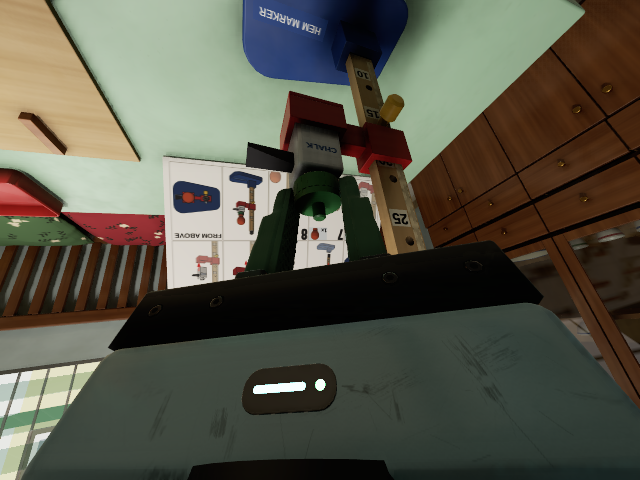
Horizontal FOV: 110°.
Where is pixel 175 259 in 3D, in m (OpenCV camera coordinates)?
(-0.251, 0.034, 0.390)

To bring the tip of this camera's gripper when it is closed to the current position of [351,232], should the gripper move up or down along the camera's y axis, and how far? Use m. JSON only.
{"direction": "down", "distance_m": 0.026}

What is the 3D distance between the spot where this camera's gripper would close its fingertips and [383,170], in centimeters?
5.7

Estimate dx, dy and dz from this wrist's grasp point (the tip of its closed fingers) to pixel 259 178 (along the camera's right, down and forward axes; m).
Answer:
(-0.111, -0.085, 0.267)

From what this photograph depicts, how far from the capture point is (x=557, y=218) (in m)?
0.904

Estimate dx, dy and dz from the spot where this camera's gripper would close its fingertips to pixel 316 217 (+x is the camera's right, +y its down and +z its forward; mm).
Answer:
(-1, 16, -14)

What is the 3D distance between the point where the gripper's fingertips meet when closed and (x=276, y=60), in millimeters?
198

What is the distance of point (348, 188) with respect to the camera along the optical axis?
12.7 cm

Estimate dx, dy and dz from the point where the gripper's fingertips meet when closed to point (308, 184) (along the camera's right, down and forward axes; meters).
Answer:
(-0.006, -0.003, -0.019)

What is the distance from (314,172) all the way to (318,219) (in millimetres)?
28

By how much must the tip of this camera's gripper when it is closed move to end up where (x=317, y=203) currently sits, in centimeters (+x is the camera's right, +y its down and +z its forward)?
(0.0, 0.7, -1.2)

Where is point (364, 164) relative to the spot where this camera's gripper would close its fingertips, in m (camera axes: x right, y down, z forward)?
(0.035, -0.029, 0.023)

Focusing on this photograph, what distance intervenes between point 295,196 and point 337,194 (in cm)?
2.6

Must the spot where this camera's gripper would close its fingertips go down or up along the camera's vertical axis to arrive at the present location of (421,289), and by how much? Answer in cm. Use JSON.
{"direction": "down", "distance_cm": 4.2}

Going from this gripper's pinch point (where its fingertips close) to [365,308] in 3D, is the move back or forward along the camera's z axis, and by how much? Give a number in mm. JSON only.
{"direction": "back", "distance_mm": 95}

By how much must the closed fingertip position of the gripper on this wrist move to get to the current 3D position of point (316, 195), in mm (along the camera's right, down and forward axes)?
(-1, 3, -18)

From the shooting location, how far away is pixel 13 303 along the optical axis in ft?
3.950

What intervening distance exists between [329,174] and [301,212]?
3.1cm

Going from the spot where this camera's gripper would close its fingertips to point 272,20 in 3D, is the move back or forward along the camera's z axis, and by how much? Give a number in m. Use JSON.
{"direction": "forward", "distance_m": 0.064}

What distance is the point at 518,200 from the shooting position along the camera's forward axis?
3.388ft
